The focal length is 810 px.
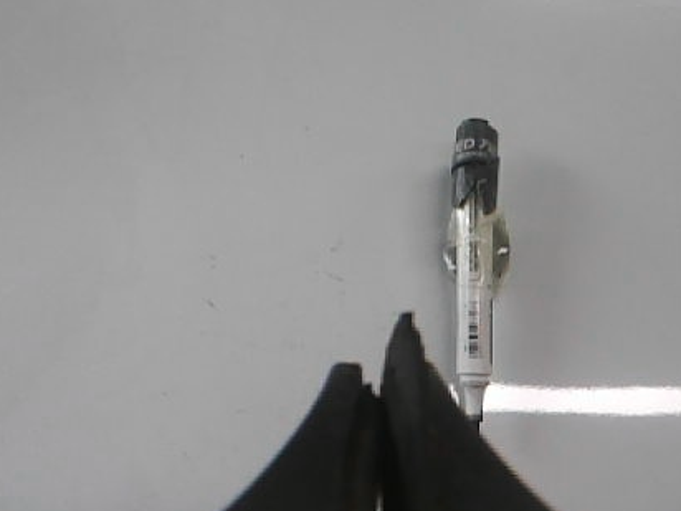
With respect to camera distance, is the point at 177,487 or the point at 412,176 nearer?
the point at 177,487

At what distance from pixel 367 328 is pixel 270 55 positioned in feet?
0.469

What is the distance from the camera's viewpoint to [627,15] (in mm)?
393

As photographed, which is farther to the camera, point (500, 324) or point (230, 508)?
point (500, 324)

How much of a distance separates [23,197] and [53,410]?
3.93 inches

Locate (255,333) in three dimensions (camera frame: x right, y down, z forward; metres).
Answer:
(-0.038, 0.035, 0.367)

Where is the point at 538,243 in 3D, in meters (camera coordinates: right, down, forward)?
(0.091, -0.005, 0.368)

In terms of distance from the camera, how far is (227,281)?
0.373 meters

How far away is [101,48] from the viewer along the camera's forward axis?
40.3 centimetres

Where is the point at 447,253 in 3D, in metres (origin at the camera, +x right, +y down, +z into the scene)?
(0.048, -0.001, 0.360)

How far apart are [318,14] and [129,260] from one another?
15.1 cm

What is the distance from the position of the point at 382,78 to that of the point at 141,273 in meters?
0.147

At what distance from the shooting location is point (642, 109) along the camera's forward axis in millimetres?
381

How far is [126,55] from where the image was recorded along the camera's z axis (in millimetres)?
402

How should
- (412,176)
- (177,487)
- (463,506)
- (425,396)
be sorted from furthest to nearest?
(412,176) > (177,487) > (425,396) > (463,506)

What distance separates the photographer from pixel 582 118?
382mm

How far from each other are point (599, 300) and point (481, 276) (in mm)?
60

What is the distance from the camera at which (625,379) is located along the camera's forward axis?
352 mm

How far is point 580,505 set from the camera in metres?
0.341

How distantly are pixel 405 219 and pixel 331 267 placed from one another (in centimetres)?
4.1

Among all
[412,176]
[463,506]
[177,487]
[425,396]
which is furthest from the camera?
[412,176]

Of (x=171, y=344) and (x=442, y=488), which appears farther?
(x=171, y=344)

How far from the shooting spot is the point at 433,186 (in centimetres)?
37.8
